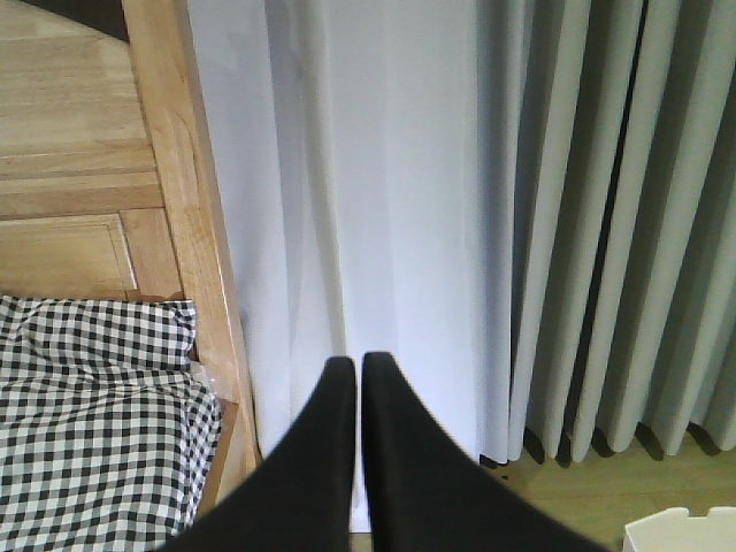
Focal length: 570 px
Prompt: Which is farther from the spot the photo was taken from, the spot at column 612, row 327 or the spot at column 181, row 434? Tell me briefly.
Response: The spot at column 612, row 327 is the more distant one.

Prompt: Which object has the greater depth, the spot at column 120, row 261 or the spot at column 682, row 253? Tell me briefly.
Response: The spot at column 682, row 253 is deeper.

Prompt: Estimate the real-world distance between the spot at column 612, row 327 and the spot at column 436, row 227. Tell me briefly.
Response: Looks like 44.2 centimeters.

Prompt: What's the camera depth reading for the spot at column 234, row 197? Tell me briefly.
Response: The spot at column 234, row 197 sits about 93.5 centimeters away.

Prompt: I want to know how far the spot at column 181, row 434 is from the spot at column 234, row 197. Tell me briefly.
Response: I get 38.5 centimeters.

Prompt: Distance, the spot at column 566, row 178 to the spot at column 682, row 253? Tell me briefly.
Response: Close to 26.6 centimeters.

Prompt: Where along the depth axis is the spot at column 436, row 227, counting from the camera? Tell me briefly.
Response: It's 94.9 centimeters away.

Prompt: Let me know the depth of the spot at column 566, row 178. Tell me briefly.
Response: Approximately 104.4 centimeters.

